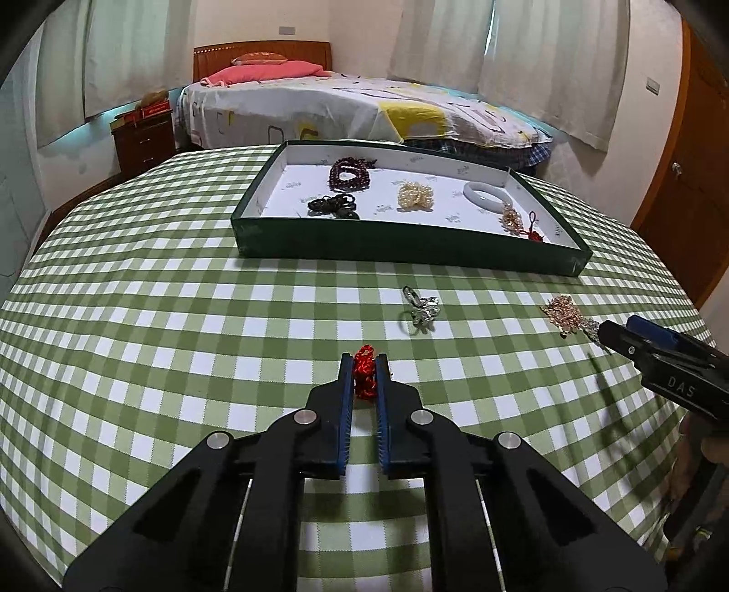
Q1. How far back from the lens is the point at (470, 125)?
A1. approx. 68.4 cm

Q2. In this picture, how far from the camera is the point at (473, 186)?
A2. approx. 33.8 cm

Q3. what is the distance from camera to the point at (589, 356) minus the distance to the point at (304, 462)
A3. approx. 10.7 cm

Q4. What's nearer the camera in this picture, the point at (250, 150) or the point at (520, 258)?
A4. the point at (520, 258)

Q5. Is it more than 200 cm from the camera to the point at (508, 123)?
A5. no

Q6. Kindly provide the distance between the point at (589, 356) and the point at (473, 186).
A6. approx. 26.1 cm

